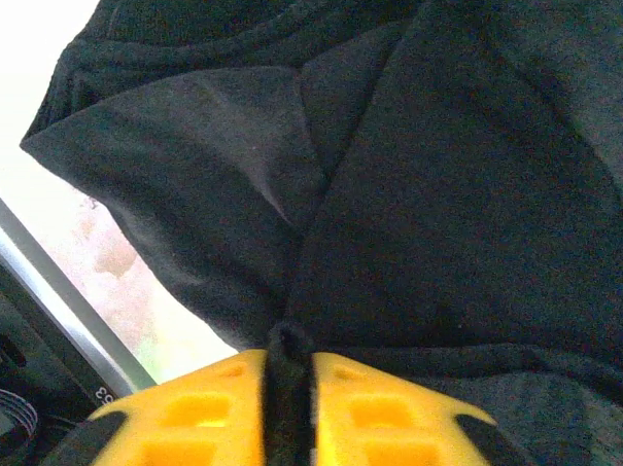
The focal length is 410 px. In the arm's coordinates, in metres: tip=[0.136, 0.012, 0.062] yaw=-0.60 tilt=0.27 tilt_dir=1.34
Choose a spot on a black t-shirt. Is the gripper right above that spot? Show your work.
Black t-shirt: at (458, 180)
Spot straight below the gripper: (290, 372)
Offset right in the picture ~ 0.047 m
Offset up in the picture ~ 0.041 m
Picture right, in the arm's axes = (cos(yaw), sin(yaw)) = (cos(-0.60), sin(-0.60)) = (0.825, -0.565)
Picture up, in the arm's axes = (-sin(yaw), cos(yaw)) = (0.565, 0.825)
Move = offset right * picture right + offset up * picture up = 0.047 * (0.825, -0.565) + 0.041 * (0.565, 0.825) = (0.062, 0.007) m
New position = tip + move = (0.136, 0.012) + (0.062, 0.007) = (0.198, 0.019) m
Length of the move = sqrt(0.062**2 + 0.007**2) = 0.062 m
Lined up (within 0.02 m)? 0.062 >= 0.02, so no
